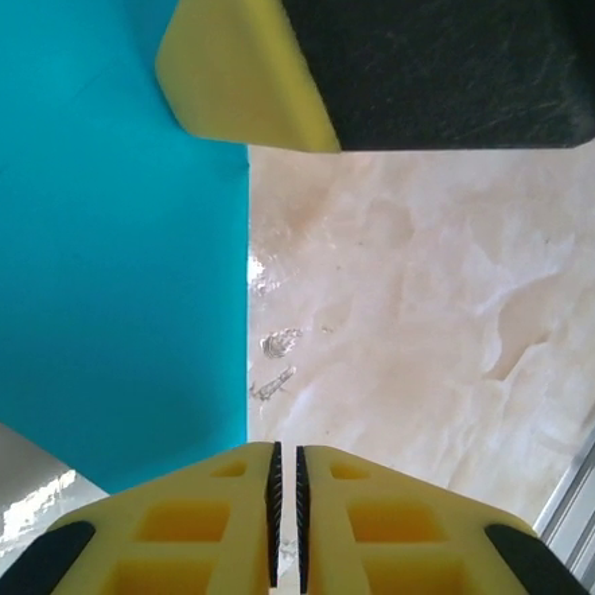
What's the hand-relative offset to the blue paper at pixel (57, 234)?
4.3 cm left, 3.7 cm up, 2.0 cm forward
